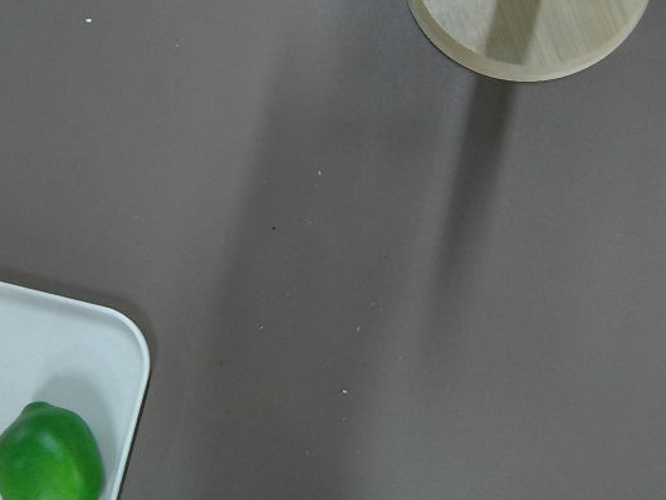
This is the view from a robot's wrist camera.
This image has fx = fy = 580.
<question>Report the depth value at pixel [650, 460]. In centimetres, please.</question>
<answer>33.2 cm from the camera.</answer>
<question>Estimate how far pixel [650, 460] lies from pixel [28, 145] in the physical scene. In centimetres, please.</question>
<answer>roughly 41.9 cm</answer>
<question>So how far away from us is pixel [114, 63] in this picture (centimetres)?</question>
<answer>36.9 cm.</answer>
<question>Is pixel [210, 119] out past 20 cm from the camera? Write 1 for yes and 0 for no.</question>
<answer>1</answer>
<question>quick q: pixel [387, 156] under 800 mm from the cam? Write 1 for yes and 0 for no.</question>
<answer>1</answer>
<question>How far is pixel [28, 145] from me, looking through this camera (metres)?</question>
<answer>It's about 0.367 m away.</answer>
